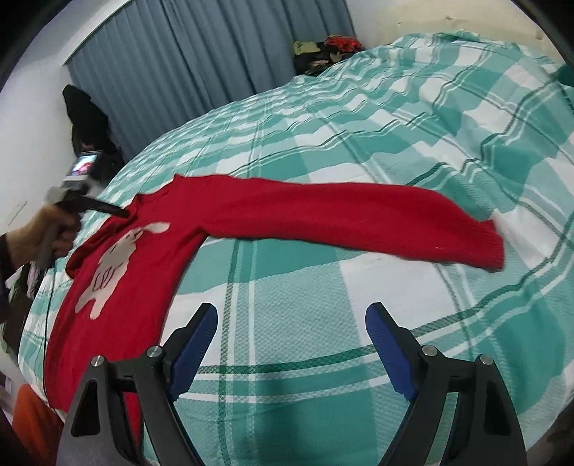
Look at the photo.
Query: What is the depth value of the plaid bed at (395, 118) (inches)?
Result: 13.3 inches
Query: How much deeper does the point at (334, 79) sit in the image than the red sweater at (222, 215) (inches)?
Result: 22.9 inches
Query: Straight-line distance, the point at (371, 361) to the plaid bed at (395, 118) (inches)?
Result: 16.4 inches
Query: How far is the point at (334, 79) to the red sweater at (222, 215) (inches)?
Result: 40.5 inches
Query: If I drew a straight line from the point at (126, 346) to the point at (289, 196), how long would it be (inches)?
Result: 9.7 inches
